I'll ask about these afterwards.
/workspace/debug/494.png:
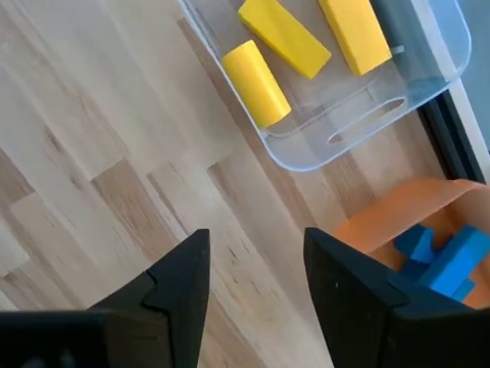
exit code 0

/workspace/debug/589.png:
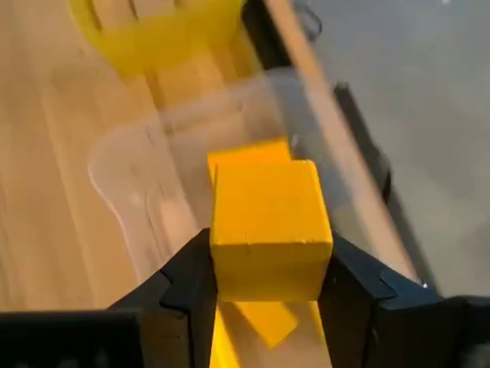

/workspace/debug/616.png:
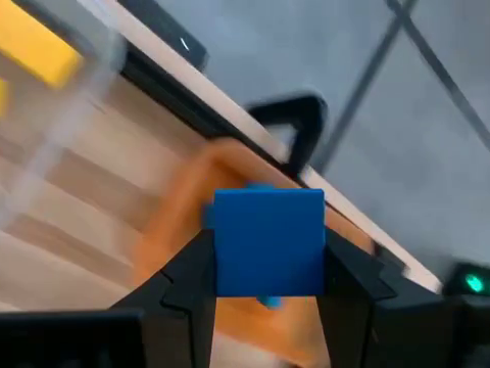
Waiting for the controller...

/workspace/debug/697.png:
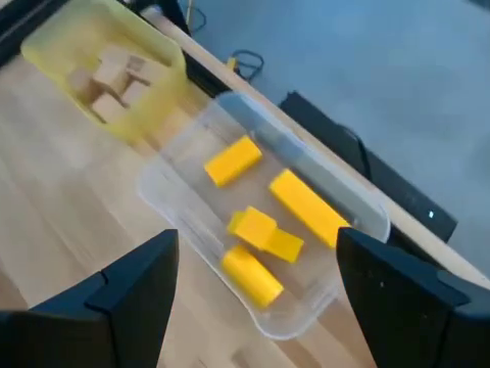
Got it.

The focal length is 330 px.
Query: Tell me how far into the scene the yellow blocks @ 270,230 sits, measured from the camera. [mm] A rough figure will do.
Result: About 311 mm from the camera.
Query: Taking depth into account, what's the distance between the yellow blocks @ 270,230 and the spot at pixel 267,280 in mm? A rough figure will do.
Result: Estimated: 47 mm.
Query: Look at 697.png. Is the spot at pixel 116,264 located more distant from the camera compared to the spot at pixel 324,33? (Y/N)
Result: N.
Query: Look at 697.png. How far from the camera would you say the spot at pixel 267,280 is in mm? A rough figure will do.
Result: Depth: 309 mm.
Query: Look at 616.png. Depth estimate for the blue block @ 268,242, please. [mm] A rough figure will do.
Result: About 93 mm from the camera.
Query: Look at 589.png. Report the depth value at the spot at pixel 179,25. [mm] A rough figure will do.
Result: 260 mm from the camera.
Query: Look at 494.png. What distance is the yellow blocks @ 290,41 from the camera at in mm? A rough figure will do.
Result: Its depth is about 252 mm.
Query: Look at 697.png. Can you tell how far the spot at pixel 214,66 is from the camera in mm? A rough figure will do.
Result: The depth is 426 mm.
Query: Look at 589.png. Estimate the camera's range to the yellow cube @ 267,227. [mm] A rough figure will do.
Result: I'd estimate 83 mm.
